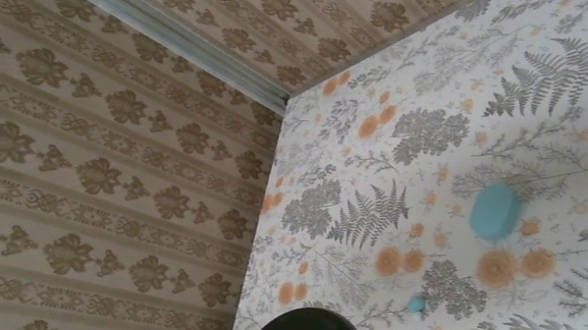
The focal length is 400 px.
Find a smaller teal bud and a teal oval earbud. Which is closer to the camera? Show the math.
Smaller teal bud: pixel (416, 302), depth: about 46.1 cm
Teal oval earbud: pixel (496, 212), depth: about 40.7 cm
Comparison: 40.7 < 46.1
Closer: teal oval earbud
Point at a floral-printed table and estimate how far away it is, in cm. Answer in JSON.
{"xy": [570, 302], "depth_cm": 35.0}
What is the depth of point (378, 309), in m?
0.51
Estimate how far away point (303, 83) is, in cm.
90.8
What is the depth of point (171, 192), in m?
0.78
